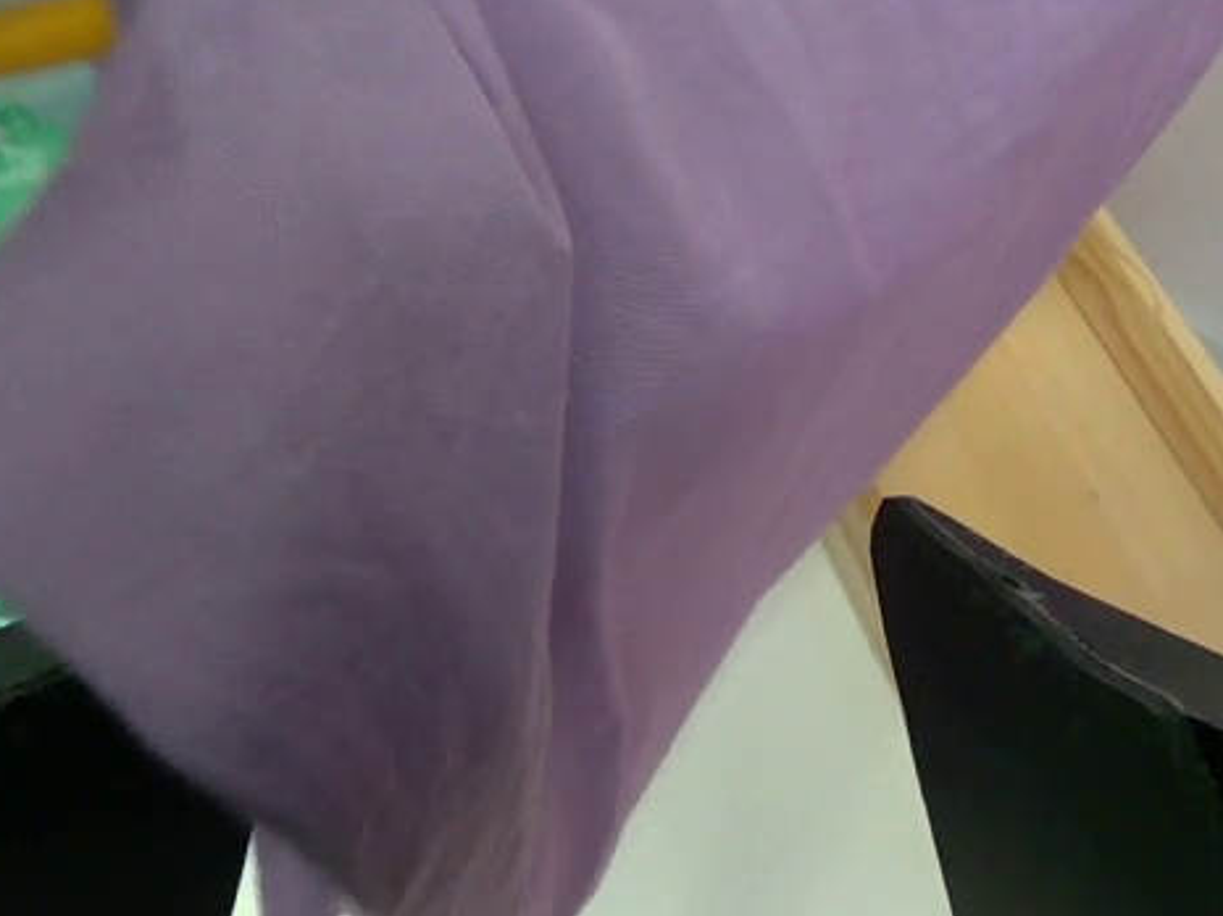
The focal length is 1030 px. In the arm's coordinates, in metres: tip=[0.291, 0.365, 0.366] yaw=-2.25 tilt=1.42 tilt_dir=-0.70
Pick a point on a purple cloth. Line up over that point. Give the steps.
Purple cloth: pixel (792, 77)
Spot straight below the gripper: (589, 517)
Gap right in the image ≈ 0.020 m
Gap up in the image ≈ 0.045 m
Image right, in the arm's axes = (cos(yaw), sin(yaw)) = (cos(-2.25), sin(-2.25)) = (-0.628, -0.778)
Image up, in the arm's axes = (-sin(yaw), cos(yaw)) = (0.778, -0.628)
Move = gap right · image right + gap up · image up = 0.020 · (-0.628, -0.778) + 0.045 · (0.778, -0.628) = (0.022, -0.044) m
New position = tip + move = (0.291, 0.365) + (0.022, -0.044) = (0.313, 0.321) m
Distance to move = √(0.022² + (-0.044)²) = 0.049 m
Already lined up (within 0.02 m)? 0.049 ≥ 0.02, so no
